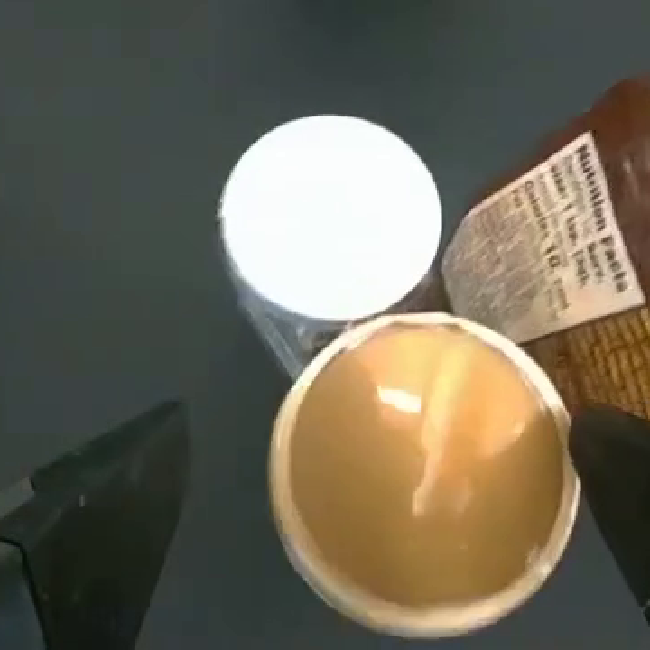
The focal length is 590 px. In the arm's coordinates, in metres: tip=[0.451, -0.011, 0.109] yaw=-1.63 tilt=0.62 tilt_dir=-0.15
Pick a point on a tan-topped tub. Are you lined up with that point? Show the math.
Tan-topped tub: pixel (423, 472)
Going straight down, the gripper lands at: (381, 428)
Error right in the picture ≈ 0.006 m
Error up in the picture ≈ -0.008 m
Picture right, in the arm's axes = (cos(yaw), sin(yaw)) = (cos(-1.63), sin(-1.63)) = (-0.059, -0.998)
Picture up, in the arm's axes = (-sin(yaw), cos(yaw)) = (0.998, -0.059)
Move = error right × picture right + error up × picture up = 0.006 × (-0.059, -0.998) + (-0.008) × (0.998, -0.059) = (-0.008, -0.006) m
New position = tip + move = (0.451, -0.011) + (-0.008, -0.006) = (0.443, -0.017) m
Length of the move = √((-0.008)² + (-0.006)²) = 0.010 m
Lined up (within 0.02 m)? 0.010 < 0.02, so yes
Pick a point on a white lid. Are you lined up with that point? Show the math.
White lid: pixel (331, 215)
Going straight down, the gripper lands at: (381, 428)
Error right in the picture ≈ -0.010 m
Error up in the picture ≈ 0.045 m
Picture right, in the arm's axes = (cos(yaw), sin(yaw)) = (cos(-1.63), sin(-1.63)) = (-0.059, -0.998)
Picture up, in the arm's axes = (-sin(yaw), cos(yaw)) = (0.998, -0.059)
Move = error right × picture right + error up × picture up = -0.010 × (-0.059, -0.998) + 0.045 × (0.998, -0.059) = (0.045, 0.007) m
New position = tip + move = (0.451, -0.011) + (0.045, 0.007) = (0.496, -0.004) m
Length of the move = √(0.045² + 0.007²) = 0.046 m
Lined up (within 0.02 m)? 0.046 ≥ 0.02, so no
